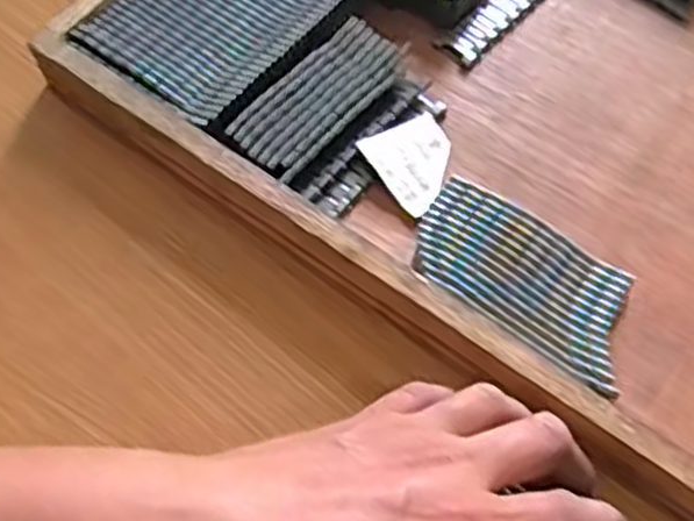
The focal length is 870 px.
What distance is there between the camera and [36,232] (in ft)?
1.207

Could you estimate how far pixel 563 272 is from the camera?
33.5 cm

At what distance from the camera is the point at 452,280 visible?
33.3 cm

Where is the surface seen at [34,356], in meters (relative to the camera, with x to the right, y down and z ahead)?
(-0.124, 0.038, 0.344)

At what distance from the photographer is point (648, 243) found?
0.359m

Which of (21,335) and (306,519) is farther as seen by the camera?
(21,335)

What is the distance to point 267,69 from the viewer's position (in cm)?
37.7

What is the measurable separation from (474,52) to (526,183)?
0.238 feet

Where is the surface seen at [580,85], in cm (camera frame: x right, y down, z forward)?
(10.7, -8.0, 39.9)

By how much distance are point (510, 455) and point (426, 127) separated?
16.1 cm

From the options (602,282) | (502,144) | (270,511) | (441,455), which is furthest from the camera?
(502,144)

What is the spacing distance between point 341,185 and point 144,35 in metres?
0.112

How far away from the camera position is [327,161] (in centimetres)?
36.7

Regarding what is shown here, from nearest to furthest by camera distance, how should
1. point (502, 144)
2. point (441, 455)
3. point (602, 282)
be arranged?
1. point (441, 455)
2. point (602, 282)
3. point (502, 144)

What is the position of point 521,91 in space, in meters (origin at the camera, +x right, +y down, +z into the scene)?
(0.079, -0.077, 0.396)

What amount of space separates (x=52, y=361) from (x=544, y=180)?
0.708ft

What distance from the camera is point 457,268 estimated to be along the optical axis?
0.336m

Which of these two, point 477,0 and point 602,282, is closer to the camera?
point 602,282

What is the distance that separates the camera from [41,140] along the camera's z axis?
38.7 cm

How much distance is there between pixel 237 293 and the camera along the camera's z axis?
356 millimetres

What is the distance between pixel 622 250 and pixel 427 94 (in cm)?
10.8

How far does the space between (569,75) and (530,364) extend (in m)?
0.154

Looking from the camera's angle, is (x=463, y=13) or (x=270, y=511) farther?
(x=463, y=13)
